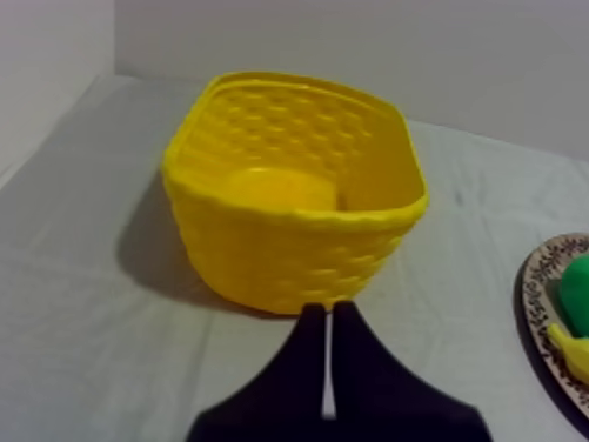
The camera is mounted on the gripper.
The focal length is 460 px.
- Point (74, 272) closer than point (560, 412)? Format: JSON
- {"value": false}
- how far is the basket at (296, 212) from point (560, 412) in real life
In centimetres, please. Format: JSON
- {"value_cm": 27.3}
- Camera distance of the basket at (296, 212) in centimetres? Format: JSON
- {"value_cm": 27.8}
- So how far away from us is point (495, 310) in this picture in centimetres? Format: JSON
- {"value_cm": 39.1}
- In three-dimensional space, how far apart are point (119, 376) and point (168, 401) in centimetres? Format: JSON
- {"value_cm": 4.1}
- Estimate depth: point (168, 401). In centimetres, please. Format: JSON
- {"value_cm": 28.3}
- distance from point (563, 353) to point (495, 310) in centimetres? Format: JSON
- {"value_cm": 8.1}
